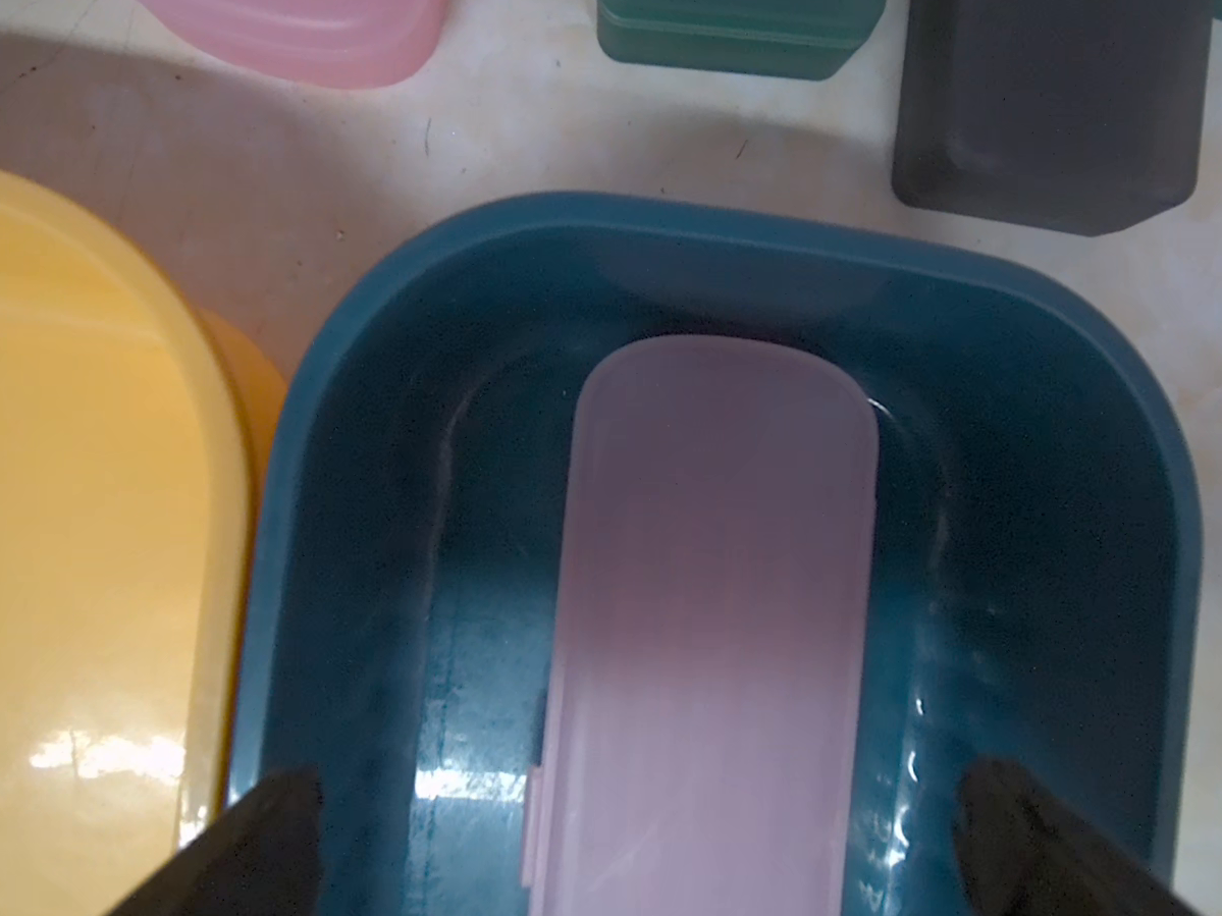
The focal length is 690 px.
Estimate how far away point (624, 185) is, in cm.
18.6
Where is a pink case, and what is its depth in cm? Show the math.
Position in the image: (691, 785)
Endpoints: (548, 689), (856, 717)
Span in pixels = √((856 − 548)² + (717 − 689)²) = 309 px
True span ≈ 7.6 cm
Distance = focal length × true span / span in pixels = 690 × 7.6 / 309 = 17.0 cm
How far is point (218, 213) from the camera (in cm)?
17.5
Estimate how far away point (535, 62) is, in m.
0.184
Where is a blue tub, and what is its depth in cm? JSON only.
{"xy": [1038, 487], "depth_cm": 16.2}
